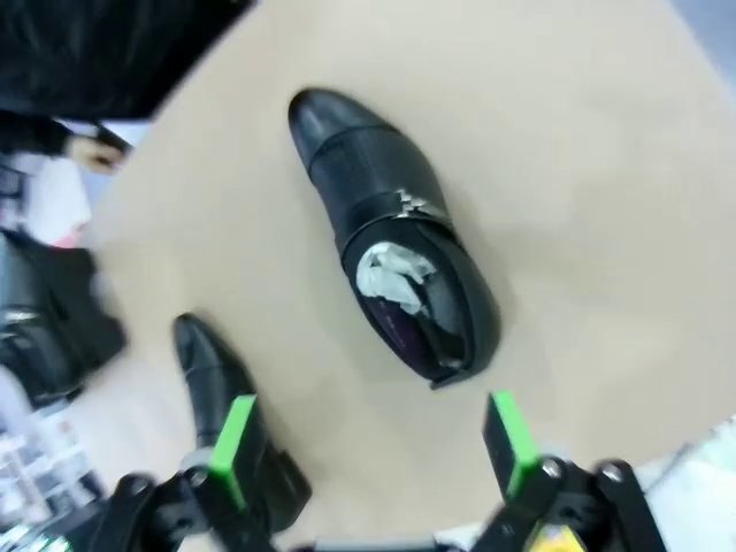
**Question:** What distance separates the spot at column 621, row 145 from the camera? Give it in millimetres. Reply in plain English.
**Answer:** From where the picture was taken, the spot at column 621, row 145 is about 271 mm away.

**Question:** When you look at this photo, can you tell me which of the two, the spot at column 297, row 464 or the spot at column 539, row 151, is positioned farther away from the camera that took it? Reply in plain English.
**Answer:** Of the spot at column 297, row 464 and the spot at column 539, row 151, the one with the larger depth is the spot at column 297, row 464.

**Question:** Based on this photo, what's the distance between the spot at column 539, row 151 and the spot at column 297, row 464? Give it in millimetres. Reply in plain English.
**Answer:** The Euclidean distance from the spot at column 539, row 151 to the spot at column 297, row 464 measures 421 mm.

